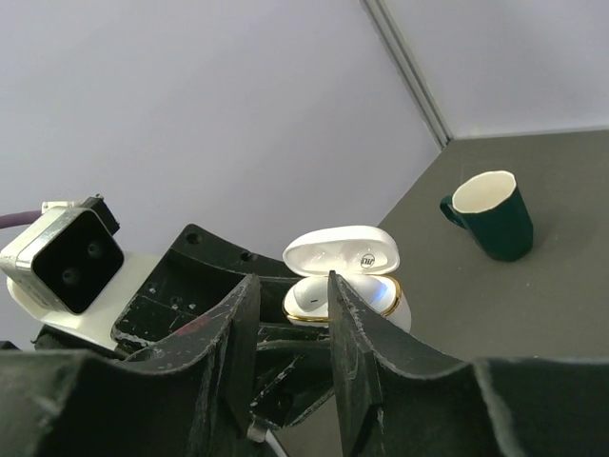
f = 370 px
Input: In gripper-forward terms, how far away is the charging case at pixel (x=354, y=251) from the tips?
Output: 1.3 cm
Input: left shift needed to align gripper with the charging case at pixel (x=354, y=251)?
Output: Nope
